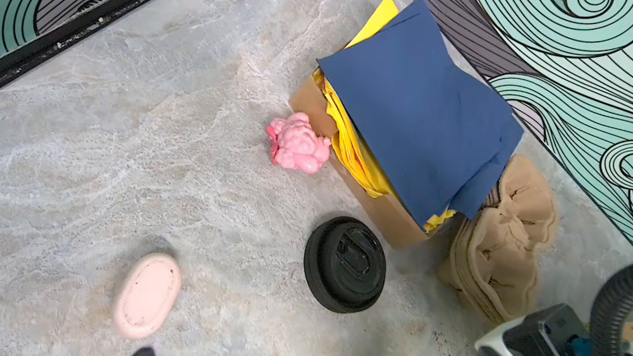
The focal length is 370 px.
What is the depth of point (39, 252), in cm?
27.3
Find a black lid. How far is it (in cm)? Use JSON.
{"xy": [343, 261], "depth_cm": 35.6}
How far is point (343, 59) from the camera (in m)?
0.404
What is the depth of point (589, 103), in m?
0.629
